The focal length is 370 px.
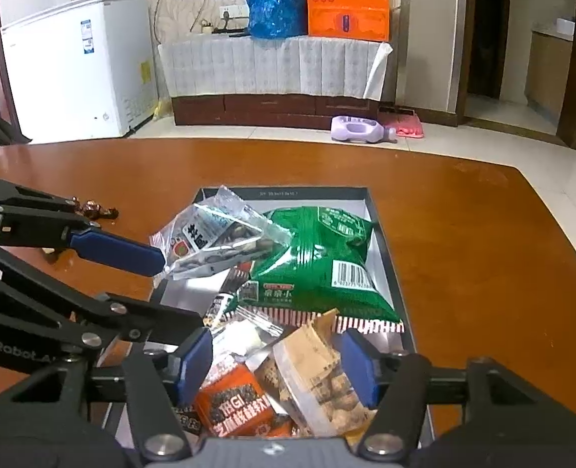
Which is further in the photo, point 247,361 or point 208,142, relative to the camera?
point 208,142

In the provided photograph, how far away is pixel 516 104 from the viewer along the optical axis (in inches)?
111.99

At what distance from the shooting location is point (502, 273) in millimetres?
319

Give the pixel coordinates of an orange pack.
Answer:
[238, 405]

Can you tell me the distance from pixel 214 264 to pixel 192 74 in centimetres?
191.0

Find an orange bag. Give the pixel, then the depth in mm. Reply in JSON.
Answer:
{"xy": [348, 5], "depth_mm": 1529}

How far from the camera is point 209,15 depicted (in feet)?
6.724

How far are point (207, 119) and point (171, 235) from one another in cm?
191.3

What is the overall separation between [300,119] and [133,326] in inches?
75.05

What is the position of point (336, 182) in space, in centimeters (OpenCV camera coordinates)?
(6.0, -6.3, 45.8)

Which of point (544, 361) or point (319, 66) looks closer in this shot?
point (544, 361)

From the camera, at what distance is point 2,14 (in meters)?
1.639

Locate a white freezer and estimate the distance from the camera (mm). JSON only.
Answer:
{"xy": [85, 68], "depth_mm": 1704}

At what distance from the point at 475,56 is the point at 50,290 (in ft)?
12.233

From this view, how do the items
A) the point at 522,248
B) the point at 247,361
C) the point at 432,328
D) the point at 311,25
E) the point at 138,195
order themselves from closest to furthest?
the point at 247,361
the point at 432,328
the point at 522,248
the point at 138,195
the point at 311,25

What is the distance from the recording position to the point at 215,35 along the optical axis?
190.7 cm

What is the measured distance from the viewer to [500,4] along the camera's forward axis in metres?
2.522

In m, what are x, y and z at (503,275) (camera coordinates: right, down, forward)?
(0.208, 0.038, 0.316)

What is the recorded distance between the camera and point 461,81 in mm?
1966

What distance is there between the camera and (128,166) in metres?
0.518
